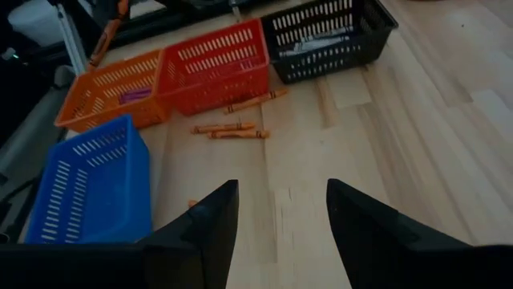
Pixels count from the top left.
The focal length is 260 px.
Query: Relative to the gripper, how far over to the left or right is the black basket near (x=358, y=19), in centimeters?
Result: Right: 13.3 centimeters.
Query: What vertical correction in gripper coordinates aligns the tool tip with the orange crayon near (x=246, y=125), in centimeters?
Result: Down: 3.7 centimeters.
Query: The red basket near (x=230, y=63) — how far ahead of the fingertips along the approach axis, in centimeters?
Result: 33.6 centimeters.
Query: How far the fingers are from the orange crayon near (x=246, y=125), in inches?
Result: 8.9 inches.
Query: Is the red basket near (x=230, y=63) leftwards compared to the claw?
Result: Yes.
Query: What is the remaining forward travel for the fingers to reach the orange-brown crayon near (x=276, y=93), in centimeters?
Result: 25.5 centimeters.
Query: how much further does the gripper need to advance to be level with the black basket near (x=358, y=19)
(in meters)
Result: 0.318 meters.
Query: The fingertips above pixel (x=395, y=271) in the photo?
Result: Yes.
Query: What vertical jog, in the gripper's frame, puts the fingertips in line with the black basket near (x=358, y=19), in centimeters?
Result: Up: 9.4 centimeters.
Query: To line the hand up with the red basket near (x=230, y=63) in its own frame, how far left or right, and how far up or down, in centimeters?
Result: Left: 5.7 centimeters and up: 3.3 centimeters.
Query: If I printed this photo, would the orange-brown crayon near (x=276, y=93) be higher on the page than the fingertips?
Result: Yes.
